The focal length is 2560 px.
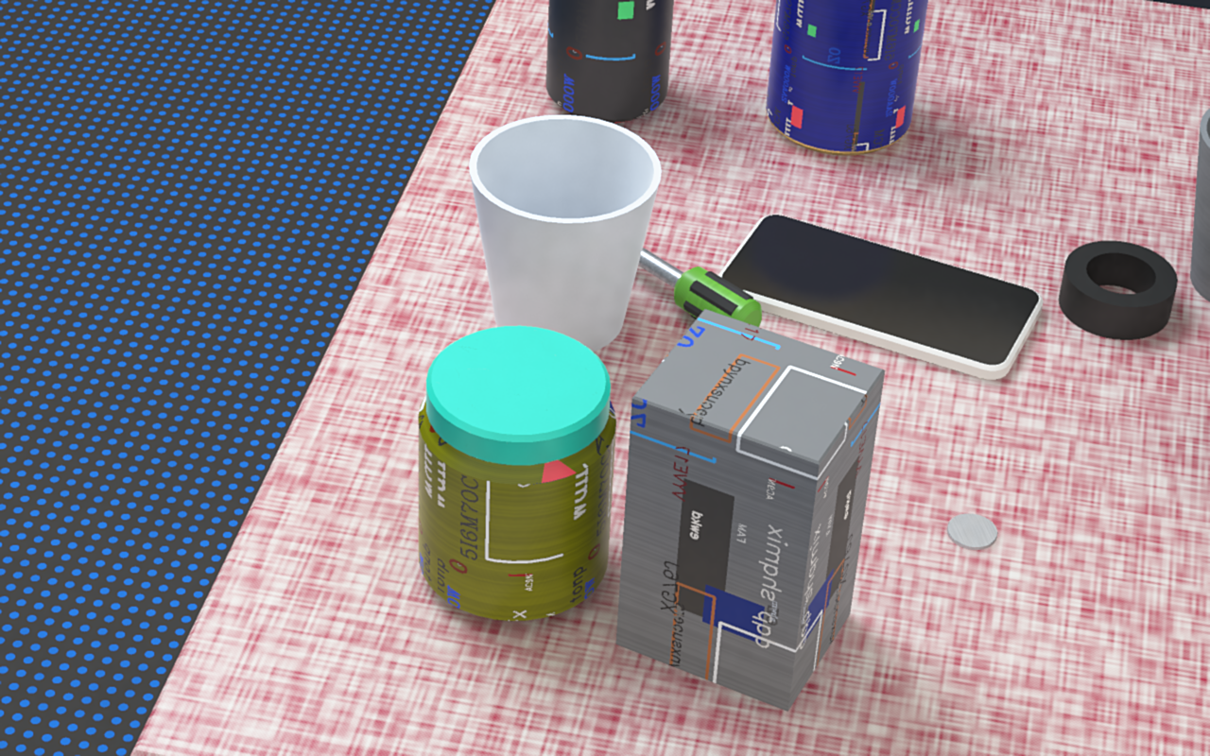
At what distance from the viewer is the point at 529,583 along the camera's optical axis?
0.99 m

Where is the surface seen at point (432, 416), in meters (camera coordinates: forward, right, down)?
(0.968, -0.065, 0.014)

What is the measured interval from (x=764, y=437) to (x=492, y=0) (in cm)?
187.9

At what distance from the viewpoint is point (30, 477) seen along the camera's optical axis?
6.896 ft

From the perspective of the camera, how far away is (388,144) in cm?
250.8

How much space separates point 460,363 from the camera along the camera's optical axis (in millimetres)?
981

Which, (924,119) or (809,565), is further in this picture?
(924,119)

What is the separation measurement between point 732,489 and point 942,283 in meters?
0.29

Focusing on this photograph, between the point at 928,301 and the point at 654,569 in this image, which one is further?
the point at 928,301

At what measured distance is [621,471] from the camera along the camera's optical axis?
3.558ft

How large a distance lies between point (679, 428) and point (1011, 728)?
0.18 metres

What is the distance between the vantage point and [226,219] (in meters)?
2.40

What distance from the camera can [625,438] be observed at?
3.614ft

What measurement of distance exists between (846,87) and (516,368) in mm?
339

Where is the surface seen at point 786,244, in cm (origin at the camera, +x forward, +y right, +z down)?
(120.4, 8.5, -6.3)

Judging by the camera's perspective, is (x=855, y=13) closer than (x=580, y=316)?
No

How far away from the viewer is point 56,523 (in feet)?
6.76
